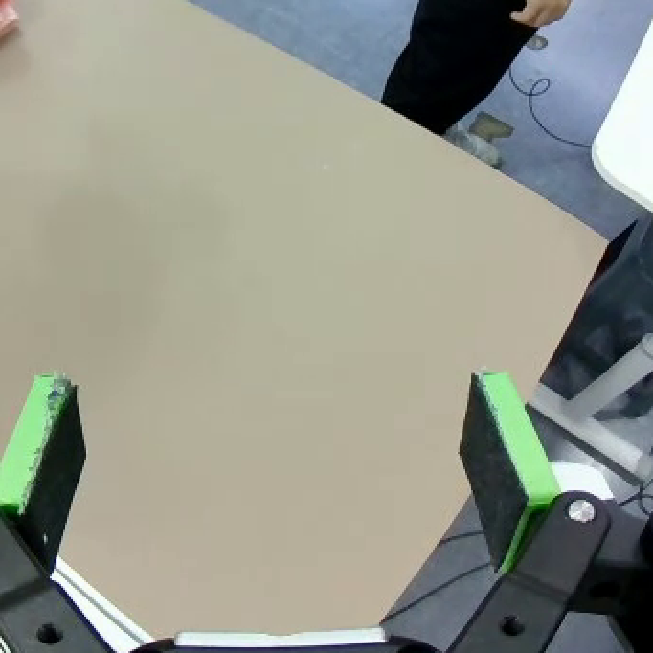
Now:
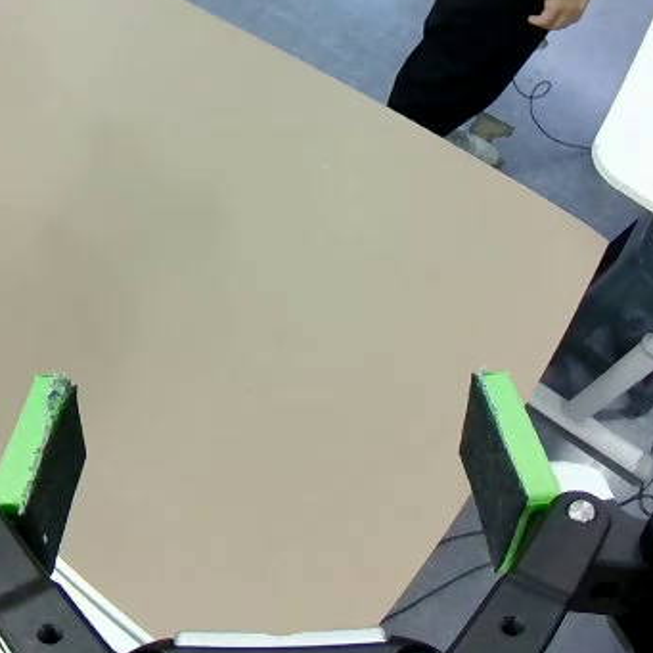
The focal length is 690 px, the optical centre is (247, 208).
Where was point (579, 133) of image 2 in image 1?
[578, 132]
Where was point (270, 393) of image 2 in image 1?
[270, 393]
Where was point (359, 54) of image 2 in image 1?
[358, 53]
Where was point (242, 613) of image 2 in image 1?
[241, 613]
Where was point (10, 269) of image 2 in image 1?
[10, 269]
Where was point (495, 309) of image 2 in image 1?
[494, 309]
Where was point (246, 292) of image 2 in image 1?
[245, 291]
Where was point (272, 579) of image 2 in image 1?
[272, 578]
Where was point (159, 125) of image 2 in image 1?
[159, 125]
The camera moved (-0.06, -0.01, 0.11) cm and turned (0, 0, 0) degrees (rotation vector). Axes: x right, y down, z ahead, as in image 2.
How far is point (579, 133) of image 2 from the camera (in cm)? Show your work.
Match in image 1: (578, 132)
Lens distortion: too large to triangulate
Estimated depth ≈ 186.8 cm
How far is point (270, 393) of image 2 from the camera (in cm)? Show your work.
Match in image 1: (270, 393)
Lens distortion: small
Without the rotation = (270, 393) rotated by (0, 0, 0) degrees = (270, 393)
Parallax in x = 270 − 270 = 0 px, too small to triangulate
Estimated depth ≈ 62.0 cm
